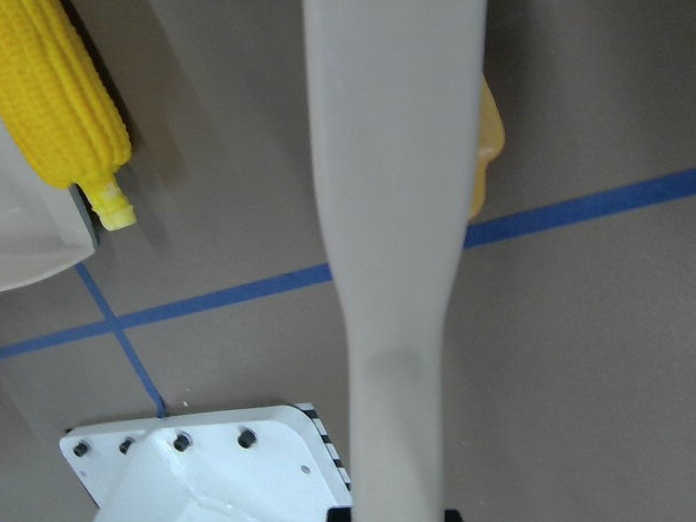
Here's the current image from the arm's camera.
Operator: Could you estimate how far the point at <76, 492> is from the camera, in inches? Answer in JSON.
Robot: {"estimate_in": 19.5}
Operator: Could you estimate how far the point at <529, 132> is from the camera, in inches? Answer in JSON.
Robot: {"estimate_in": 8.1}
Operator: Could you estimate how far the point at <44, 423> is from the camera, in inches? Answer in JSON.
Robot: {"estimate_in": 18.2}
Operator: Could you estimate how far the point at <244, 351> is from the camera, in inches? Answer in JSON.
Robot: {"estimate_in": 12.7}
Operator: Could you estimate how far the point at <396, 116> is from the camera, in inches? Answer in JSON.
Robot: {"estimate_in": 4.4}
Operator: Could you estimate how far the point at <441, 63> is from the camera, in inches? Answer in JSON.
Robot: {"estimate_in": 4.4}
